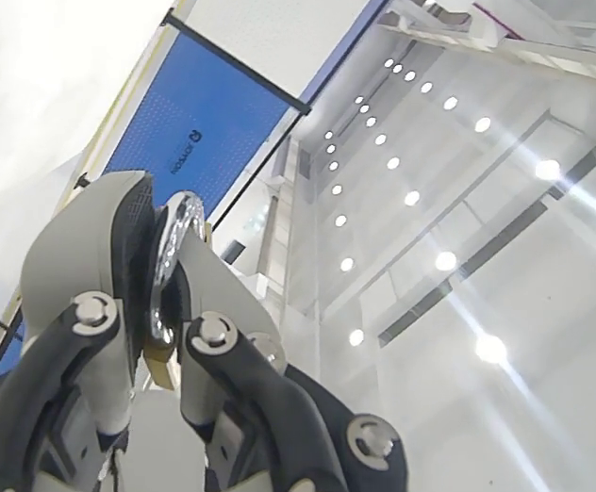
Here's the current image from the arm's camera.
Q1. Is pixel (289,110) farther from the camera than pixel (431,279)? Answer yes or no.
A1. No.

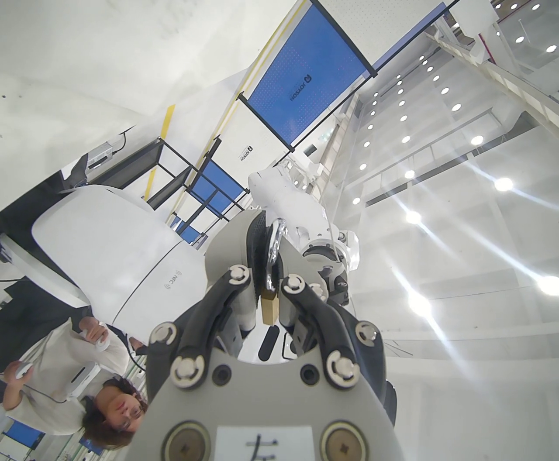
Q2. Is pixel (426,273) farther from the camera than pixel (467,375)? Answer yes or no.
A2. Yes.

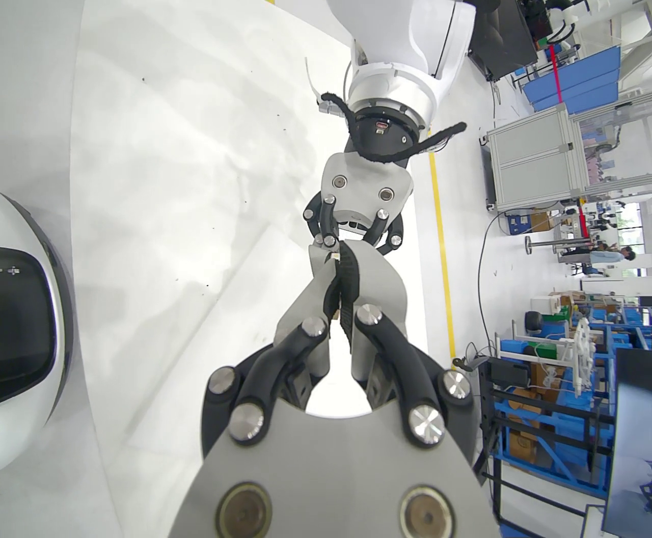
Q3. Is pixel (181,24) farther from the camera than pixel (589,131)? Answer yes or no.
A3. No.

